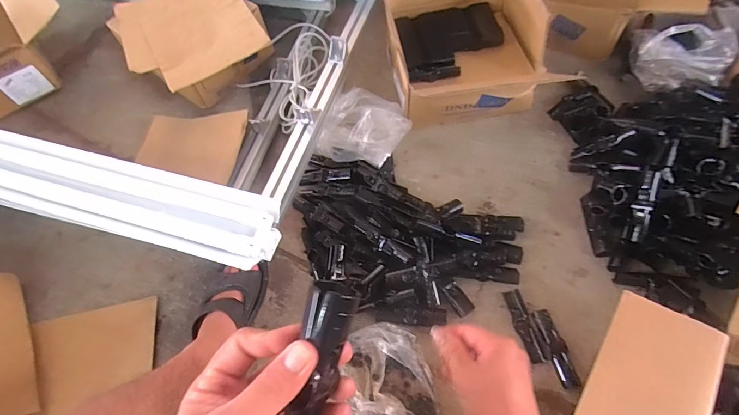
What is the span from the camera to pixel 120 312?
2.478 feet

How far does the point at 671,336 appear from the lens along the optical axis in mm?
552

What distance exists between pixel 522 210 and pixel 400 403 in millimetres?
460

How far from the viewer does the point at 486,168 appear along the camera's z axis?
0.879 metres

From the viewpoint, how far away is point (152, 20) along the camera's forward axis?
1.023 meters

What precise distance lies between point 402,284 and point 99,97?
1.034 meters

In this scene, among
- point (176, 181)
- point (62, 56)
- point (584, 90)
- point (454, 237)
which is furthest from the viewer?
point (62, 56)

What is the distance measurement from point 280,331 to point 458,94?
0.732 metres

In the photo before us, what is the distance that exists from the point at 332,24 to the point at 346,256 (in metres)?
0.803

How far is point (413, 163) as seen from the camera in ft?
2.942

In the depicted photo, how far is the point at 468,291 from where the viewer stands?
73.5 centimetres

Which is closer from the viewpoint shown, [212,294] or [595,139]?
[212,294]

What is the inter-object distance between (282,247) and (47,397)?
0.491m

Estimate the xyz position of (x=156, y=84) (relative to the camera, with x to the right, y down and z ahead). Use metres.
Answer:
(-0.592, -0.342, 1.067)

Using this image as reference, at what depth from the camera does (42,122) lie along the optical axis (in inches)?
42.48

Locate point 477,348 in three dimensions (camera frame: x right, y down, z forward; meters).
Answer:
(0.112, 0.146, 0.397)

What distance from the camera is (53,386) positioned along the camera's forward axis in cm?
70.2

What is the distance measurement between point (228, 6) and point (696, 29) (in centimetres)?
115.3

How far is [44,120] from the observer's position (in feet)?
3.554

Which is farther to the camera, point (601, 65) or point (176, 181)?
point (601, 65)

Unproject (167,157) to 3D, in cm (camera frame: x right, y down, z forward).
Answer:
(-49.4, -12.3, 93.6)

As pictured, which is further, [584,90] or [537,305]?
[584,90]

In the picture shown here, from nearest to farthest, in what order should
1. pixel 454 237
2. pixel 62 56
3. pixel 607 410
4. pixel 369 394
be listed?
1. pixel 607 410
2. pixel 369 394
3. pixel 454 237
4. pixel 62 56
